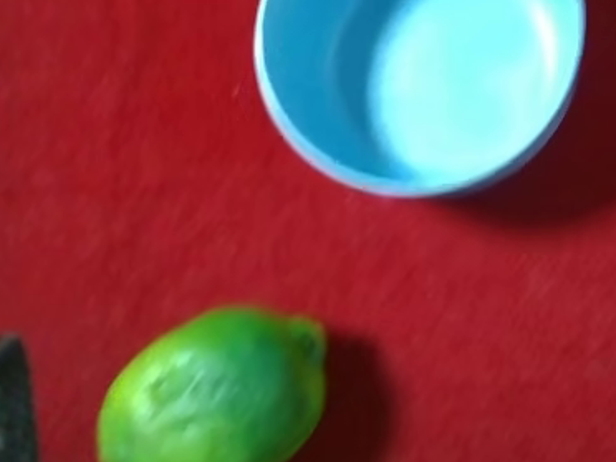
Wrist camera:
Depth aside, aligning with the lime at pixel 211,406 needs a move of 6 cm left and 13 cm down.
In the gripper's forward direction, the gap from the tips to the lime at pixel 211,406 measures 17 cm.
